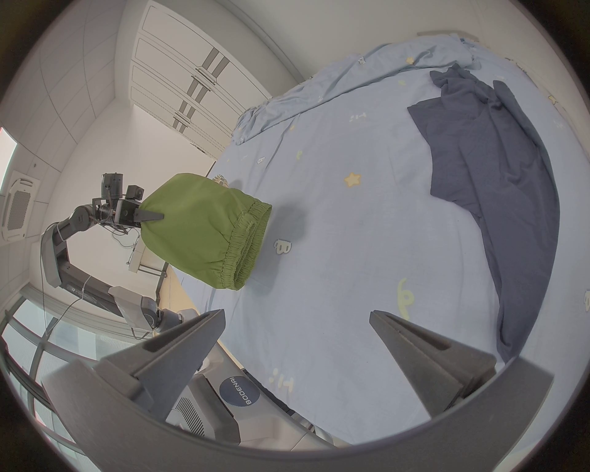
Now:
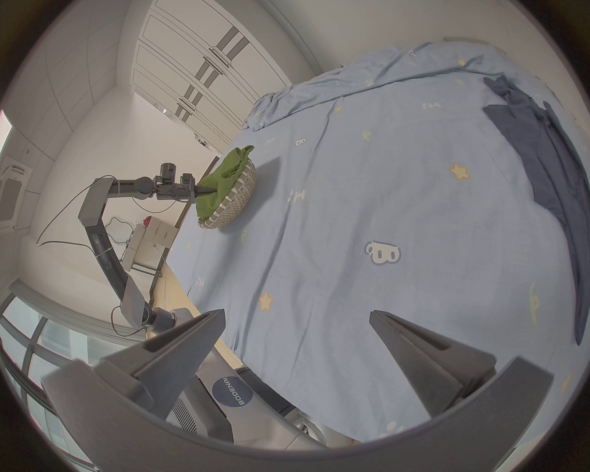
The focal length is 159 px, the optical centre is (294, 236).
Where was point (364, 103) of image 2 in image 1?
[310, 120]
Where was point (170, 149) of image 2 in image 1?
[169, 157]
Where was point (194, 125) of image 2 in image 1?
[191, 135]
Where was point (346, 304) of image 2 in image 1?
[258, 280]
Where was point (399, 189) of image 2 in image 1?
[303, 200]
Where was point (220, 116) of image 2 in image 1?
[213, 127]
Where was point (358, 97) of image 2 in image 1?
[309, 114]
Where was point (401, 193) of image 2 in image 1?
[302, 203]
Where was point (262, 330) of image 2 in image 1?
[219, 301]
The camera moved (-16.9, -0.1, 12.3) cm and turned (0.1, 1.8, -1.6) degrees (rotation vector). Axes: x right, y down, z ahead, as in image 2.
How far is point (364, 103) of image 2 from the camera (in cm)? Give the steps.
Same point in image 1: (310, 120)
Lens distortion: too large to triangulate
Depth by eye ~ 39.4 cm
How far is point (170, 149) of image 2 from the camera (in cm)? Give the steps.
Same point in image 1: (169, 157)
Lens distortion: too large to triangulate
Depth by eye ~ 230.1 cm
